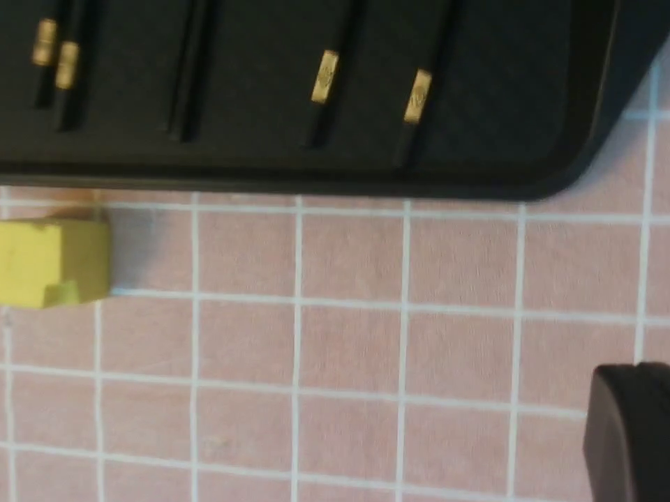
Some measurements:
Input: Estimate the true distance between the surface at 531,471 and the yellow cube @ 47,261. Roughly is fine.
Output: 237 millimetres
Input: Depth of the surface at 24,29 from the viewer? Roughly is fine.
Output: 312 millimetres
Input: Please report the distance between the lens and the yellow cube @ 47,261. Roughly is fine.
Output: 289 millimetres
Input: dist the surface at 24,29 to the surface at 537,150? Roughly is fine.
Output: 247 millimetres
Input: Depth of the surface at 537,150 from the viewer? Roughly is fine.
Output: 267 millimetres
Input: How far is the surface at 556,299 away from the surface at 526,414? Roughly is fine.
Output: 54 millimetres
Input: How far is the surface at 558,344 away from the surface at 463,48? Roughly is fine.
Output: 136 millimetres
